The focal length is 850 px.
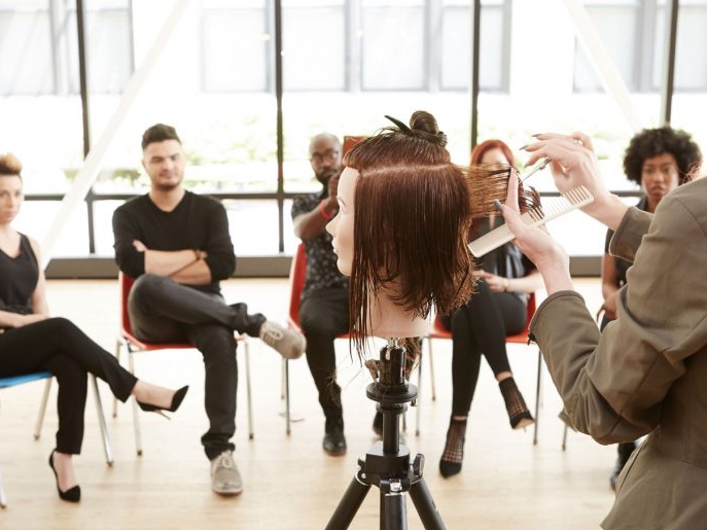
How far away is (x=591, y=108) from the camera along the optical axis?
7010 millimetres

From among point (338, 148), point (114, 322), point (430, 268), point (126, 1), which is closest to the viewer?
point (430, 268)

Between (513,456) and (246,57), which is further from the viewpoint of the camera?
(246,57)

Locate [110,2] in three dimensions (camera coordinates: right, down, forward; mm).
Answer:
(-1905, -2059, 6643)

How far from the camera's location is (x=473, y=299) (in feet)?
11.4

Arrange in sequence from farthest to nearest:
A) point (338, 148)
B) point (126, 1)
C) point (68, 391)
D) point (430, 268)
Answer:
point (126, 1), point (338, 148), point (68, 391), point (430, 268)

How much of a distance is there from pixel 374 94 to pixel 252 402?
3515mm

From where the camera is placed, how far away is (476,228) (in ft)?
11.2

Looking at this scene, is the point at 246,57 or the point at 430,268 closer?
the point at 430,268

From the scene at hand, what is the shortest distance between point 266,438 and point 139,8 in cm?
431

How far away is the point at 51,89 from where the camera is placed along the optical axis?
265 inches

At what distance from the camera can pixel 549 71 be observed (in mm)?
6944

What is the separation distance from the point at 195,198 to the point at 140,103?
3.38m

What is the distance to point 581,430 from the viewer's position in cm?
113

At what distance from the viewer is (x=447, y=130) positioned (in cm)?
689

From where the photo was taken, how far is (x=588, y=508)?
3046mm

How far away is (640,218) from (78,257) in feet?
20.1

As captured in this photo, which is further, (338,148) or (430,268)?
(338,148)

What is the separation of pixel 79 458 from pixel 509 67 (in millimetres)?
4792

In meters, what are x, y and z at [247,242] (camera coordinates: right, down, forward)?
(-0.88, -0.19, 7.06)

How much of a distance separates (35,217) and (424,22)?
138 inches

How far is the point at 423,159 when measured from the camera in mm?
1540

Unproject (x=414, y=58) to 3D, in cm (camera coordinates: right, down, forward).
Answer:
(48, -165, 689)
